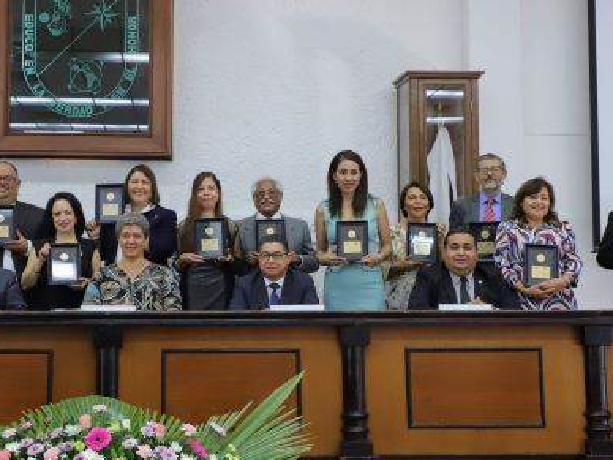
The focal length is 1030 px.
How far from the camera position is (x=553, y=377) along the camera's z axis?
4.20 m

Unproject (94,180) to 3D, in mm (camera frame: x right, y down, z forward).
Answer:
(-1387, -320, 6677)

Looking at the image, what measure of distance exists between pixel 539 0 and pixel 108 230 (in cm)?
354

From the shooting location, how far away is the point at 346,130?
275 inches

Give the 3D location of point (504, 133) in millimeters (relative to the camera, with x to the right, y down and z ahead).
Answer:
(1312, -640, 6959)

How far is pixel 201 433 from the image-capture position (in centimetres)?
294

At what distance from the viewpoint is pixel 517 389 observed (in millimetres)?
4168

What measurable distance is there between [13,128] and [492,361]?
3743 millimetres

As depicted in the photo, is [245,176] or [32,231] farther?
[245,176]

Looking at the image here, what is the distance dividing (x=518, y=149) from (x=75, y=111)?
2943 mm

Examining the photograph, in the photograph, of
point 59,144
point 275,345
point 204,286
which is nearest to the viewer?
point 275,345

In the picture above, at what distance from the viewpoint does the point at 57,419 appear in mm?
2855

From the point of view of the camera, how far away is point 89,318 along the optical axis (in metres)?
4.01

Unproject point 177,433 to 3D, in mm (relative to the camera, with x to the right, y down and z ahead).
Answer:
(-357, 566, 2856)

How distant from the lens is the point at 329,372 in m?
4.11

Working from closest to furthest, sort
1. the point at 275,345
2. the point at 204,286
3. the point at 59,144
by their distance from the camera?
the point at 275,345, the point at 204,286, the point at 59,144

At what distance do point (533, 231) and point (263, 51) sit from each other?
276 cm

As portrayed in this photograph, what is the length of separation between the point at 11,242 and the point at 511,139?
3483 mm

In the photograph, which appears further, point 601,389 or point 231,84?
point 231,84

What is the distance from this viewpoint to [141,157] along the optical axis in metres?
6.66

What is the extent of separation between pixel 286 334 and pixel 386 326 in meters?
0.40

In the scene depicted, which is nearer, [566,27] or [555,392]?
[555,392]

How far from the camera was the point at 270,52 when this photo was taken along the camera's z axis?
274 inches
